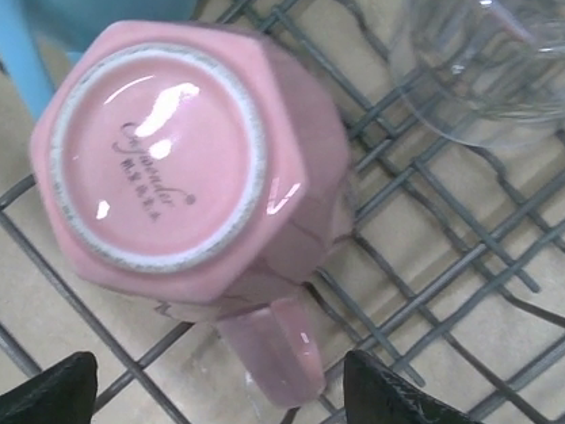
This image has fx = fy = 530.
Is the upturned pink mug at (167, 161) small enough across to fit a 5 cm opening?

no

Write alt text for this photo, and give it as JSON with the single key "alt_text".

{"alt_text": "A pink mug lying upside down on a dark wire rack, with a clear glass item and a light blue object nearby."}

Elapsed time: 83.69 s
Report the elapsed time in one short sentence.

The elapsed time is 83.69 s.

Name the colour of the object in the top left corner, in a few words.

Light blue

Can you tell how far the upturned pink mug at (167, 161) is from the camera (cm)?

10.9 cm

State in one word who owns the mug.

Unknown

